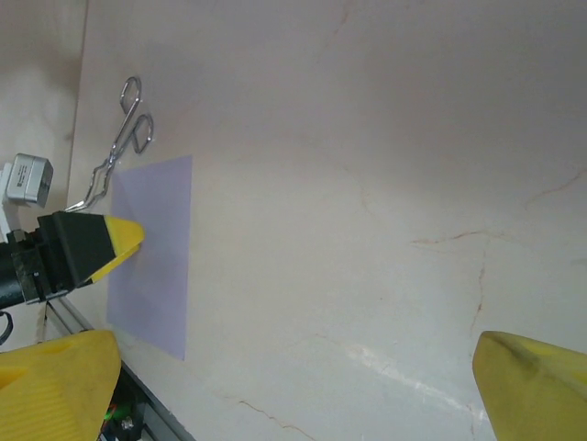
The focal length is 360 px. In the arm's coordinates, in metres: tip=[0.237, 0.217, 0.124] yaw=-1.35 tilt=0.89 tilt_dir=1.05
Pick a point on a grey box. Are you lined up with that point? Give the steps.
Grey box: pixel (31, 175)
Going straight down, the gripper lands at: (451, 305)
Offset right in the picture ≈ -0.316 m
Offset up in the picture ≈ 0.091 m
Picture right, in the arm's axes = (cos(yaw), sin(yaw)) = (cos(-1.35), sin(-1.35)) = (0.219, -0.976)
Picture up, in the arm's axes = (-sin(yaw), cos(yaw)) = (0.976, 0.219)
Move = offset right × picture right + offset up × picture up = -0.316 × (0.219, -0.976) + 0.091 × (0.976, 0.219) = (0.020, 0.328) m
New position = tip + move = (0.237, 0.217) + (0.020, 0.328) = (0.257, 0.545) m
Distance to move = √(0.020² + 0.328²) = 0.329 m
Lined up (within 0.02 m)? 0.329 ≥ 0.02, so no
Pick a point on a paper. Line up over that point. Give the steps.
Paper: pixel (151, 195)
Going straight down, the gripper lands at: (451, 305)
Offset right in the picture ≈ -0.323 m
Offset up in the picture ≈ 0.088 m
Picture right, in the arm's axes = (cos(yaw), sin(yaw)) = (cos(-1.35), sin(-1.35)) = (0.219, -0.976)
Picture up, in the arm's axes = (-sin(yaw), cos(yaw)) = (0.976, 0.219)
Move = offset right × picture right + offset up × picture up = -0.323 × (0.219, -0.976) + 0.088 × (0.976, 0.219) = (0.015, 0.335) m
New position = tip + move = (0.237, 0.217) + (0.015, 0.335) = (0.252, 0.552) m
Distance to move = √(0.015² + 0.335²) = 0.335 m
Lined up to begin with (within 0.02 m)? 0.335 ≥ 0.02, so no
